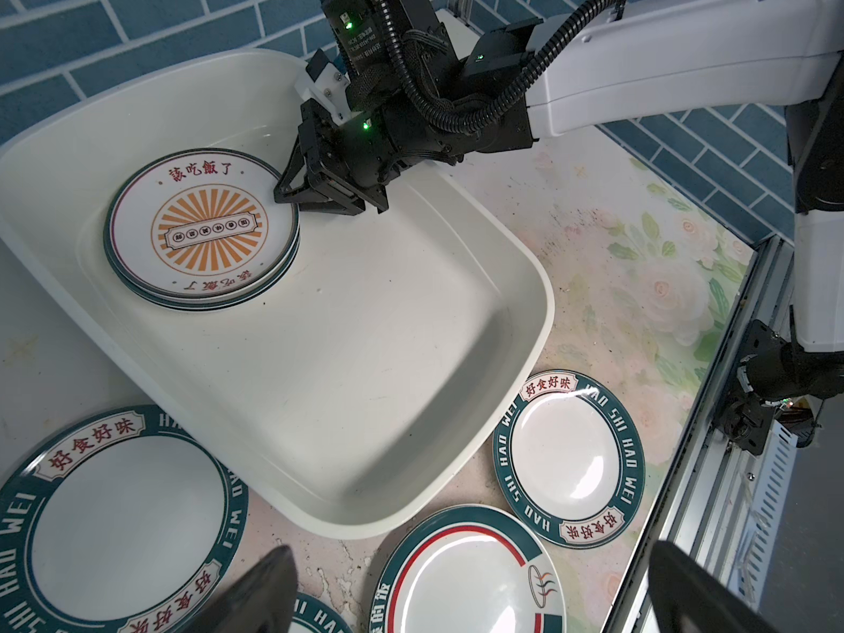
Prompt: Which way should the glossy round ringed plate near (568, 444) slide to reach the farther side edge of the photo, right or left?
Response: Left.

Prompt: If I push the glossy round ringed plate near (568, 444) from its right side, will it move toward the centre or away from the centre of the photo?
Response: Toward the centre.

